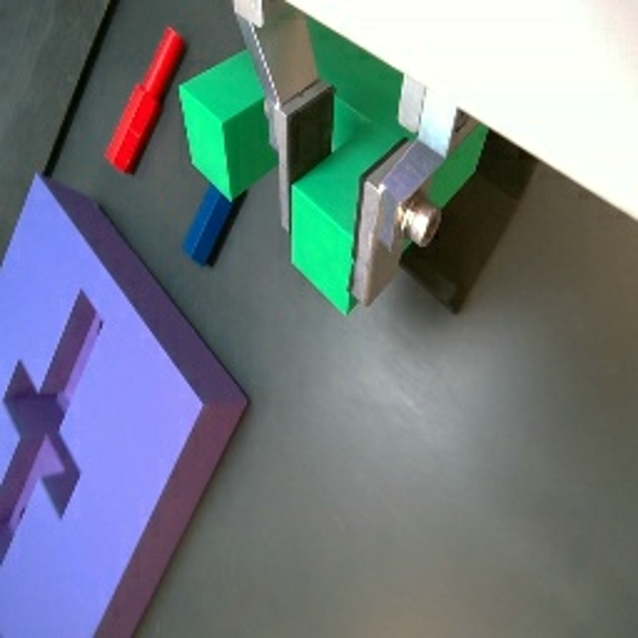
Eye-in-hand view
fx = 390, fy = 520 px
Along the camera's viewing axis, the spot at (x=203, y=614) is 28.9 cm out.
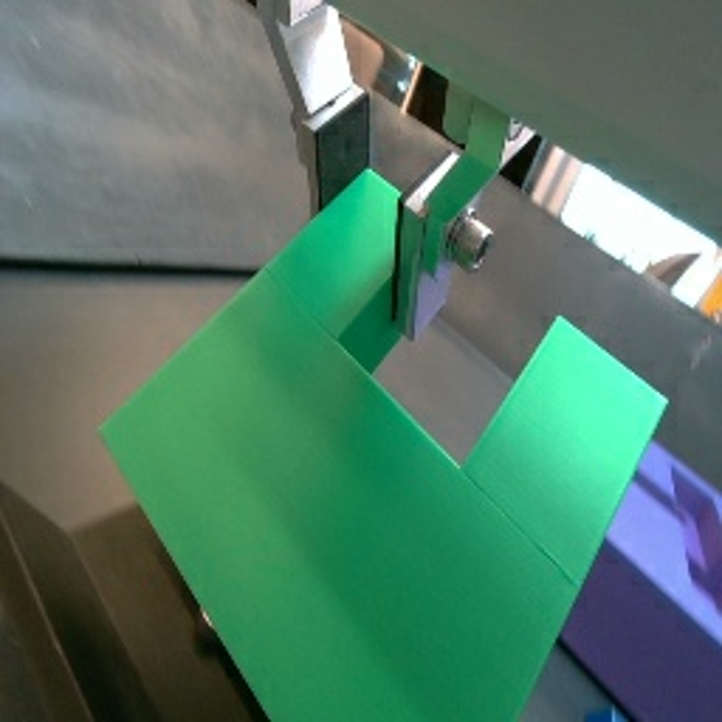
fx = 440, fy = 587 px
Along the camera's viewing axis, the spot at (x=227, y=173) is 37.0 cm out.
